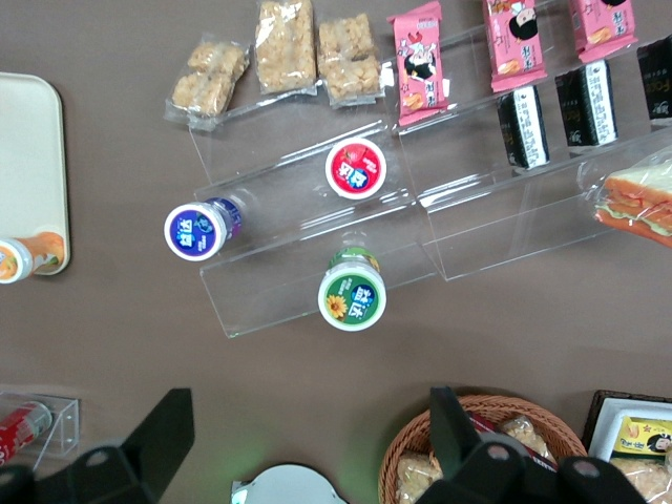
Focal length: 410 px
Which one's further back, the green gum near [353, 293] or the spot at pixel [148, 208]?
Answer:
the spot at pixel [148, 208]
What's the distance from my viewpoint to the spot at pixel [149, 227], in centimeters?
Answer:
56.0 centimeters
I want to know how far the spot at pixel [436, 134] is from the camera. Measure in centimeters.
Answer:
51.5 centimeters
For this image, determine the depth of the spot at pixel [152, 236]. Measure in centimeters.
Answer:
56.3 centimeters
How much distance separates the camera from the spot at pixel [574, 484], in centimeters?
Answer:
8.5 centimeters
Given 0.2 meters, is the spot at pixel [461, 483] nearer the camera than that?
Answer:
yes
